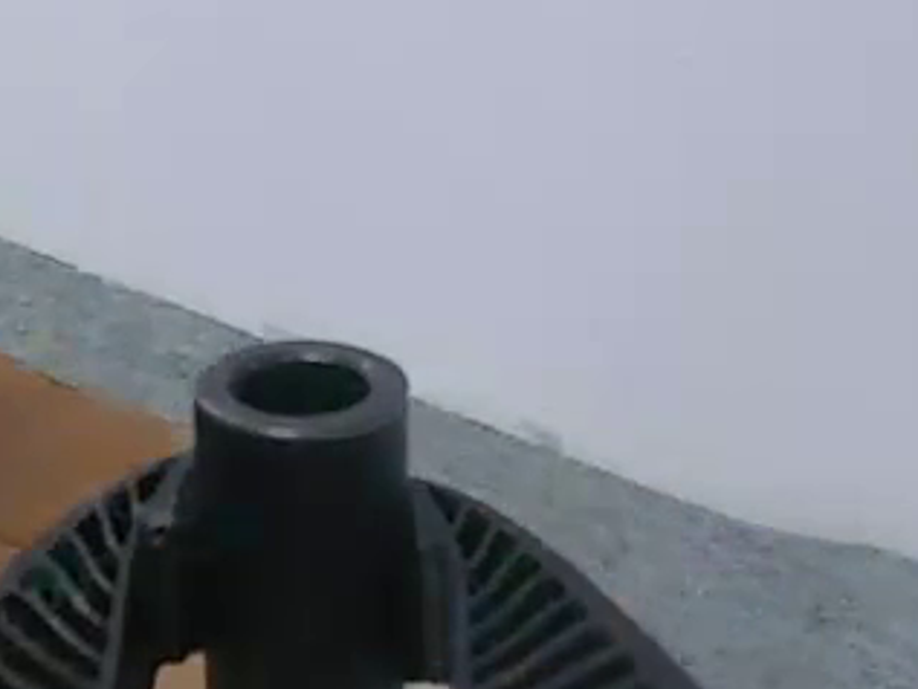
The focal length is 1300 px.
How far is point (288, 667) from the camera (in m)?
0.115
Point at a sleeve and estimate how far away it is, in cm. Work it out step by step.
Pixel: (302, 557)
Edge pixels: (178, 560), (418, 560)
Apparent size = 418 - 178 = 240 px
Real size ≈ 2.1 cm
Distance from the camera = focal length * real size / apparent size = 1300 * 2.1 / 240 = 11.4 cm
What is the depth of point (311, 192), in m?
0.417
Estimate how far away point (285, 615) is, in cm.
11.3
